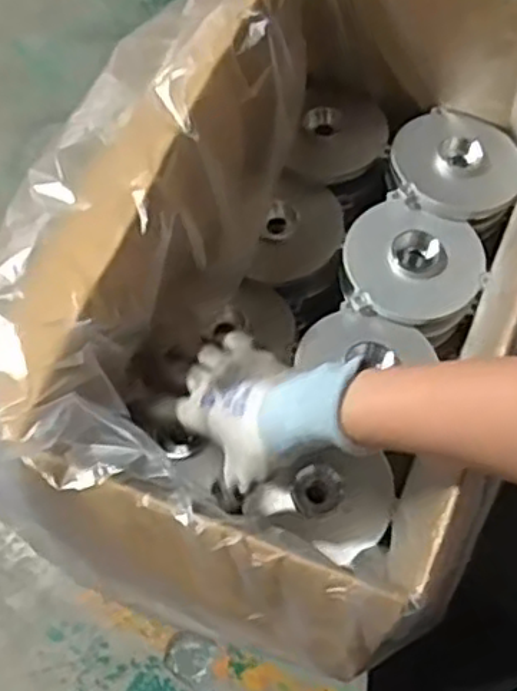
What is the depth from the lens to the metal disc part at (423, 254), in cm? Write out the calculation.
Opposite edges: (341, 261), (486, 261)
Actual size across the line of sight ≈ 11.7 cm
Size in the image = 486 - 341 = 145 px
Focal length ≈ 810 px
Depth = focal length · actual size / size in the image = 810 · 11.7 / 145 = 65.4 cm
